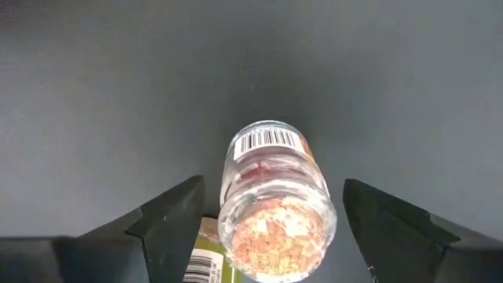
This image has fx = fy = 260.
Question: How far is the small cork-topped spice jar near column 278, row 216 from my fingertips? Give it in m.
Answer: approx. 0.033 metres

